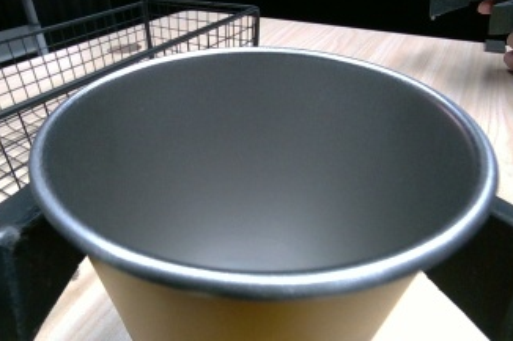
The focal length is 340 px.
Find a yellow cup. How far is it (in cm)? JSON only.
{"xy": [257, 200], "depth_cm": 11.2}
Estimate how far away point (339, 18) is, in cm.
105.9
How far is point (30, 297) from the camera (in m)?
0.063
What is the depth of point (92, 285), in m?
0.169
